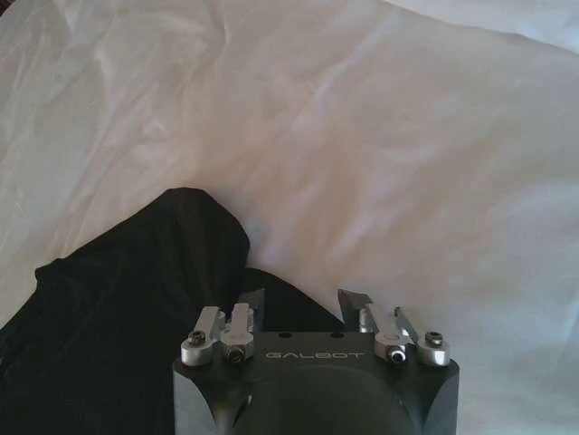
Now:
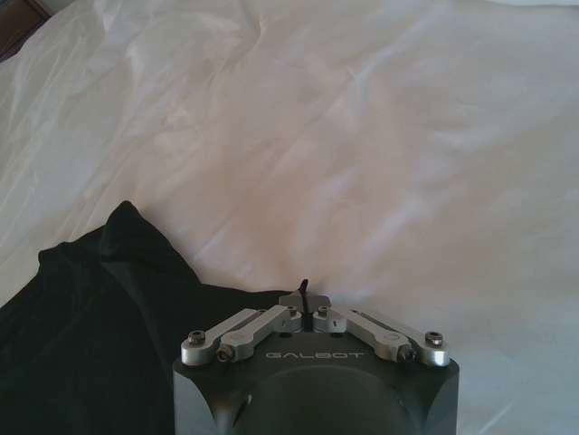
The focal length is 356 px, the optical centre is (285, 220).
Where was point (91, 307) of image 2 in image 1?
[92, 319]
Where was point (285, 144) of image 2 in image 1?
[255, 158]
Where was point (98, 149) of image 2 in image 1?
[78, 160]
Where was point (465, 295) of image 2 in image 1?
[410, 298]
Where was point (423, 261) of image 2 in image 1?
[377, 268]
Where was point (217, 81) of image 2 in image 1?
[188, 90]
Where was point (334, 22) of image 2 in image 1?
[294, 30]
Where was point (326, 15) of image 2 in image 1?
[286, 22]
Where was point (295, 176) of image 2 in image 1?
[266, 189]
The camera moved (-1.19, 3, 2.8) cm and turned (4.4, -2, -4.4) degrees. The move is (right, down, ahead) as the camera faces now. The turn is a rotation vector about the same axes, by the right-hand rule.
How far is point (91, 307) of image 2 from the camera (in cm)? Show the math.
In image 1: (92, 319)
Lens distortion: small
Without the rotation = (92, 319) rotated by (-4.4, 2, 4.4) degrees = (96, 332)
Shift in y = 332 - 307 = 25 px
Pixels from centre = 332 - 220 = 112 px
Depth = (focal length * move down - pixels from centre * move ahead) / shift = (356 * 3 - 112 * 2.8) / 25 = (1068 - 313.6) / 25 = 754.4 / 25 = 30.2 cm
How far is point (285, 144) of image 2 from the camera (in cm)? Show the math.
In image 1: (255, 158)
Lens distortion: small
Without the rotation = (255, 158) rotated by (-4.4, 2, 4.4) degrees = (271, 184)
Shift in y = 184 - 144 = 40 px
Pixels from centre = 184 - 220 = -36 px
Depth = (focal length * move down - pixels from centre * move ahead) / shift = (356 * 3 - (-36) * 2.8) / 40 = (1068 - (-100.8)) / 40 = 1168.8 / 40 = 29.2 cm
